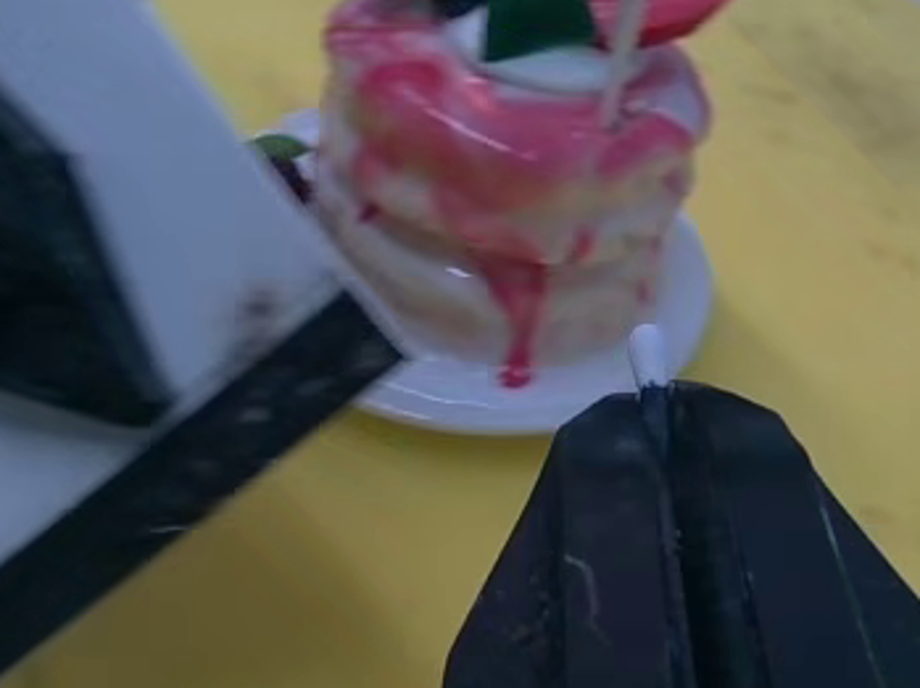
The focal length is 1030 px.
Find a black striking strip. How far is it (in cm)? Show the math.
Location: (336, 357)
Edges: (87, 496), (141, 565)
Span in pixels = √((141 - 87)² + (565 - 496)²) = 88 px
True span ≈ 1.0 cm
Distance from the camera = focal length × true span / span in pixels = 1030 × 1.0 / 88 = 11.7 cm
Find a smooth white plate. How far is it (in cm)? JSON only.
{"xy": [452, 396], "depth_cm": 21.9}
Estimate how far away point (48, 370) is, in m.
0.115
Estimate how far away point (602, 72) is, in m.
0.205
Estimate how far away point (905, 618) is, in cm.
6.7
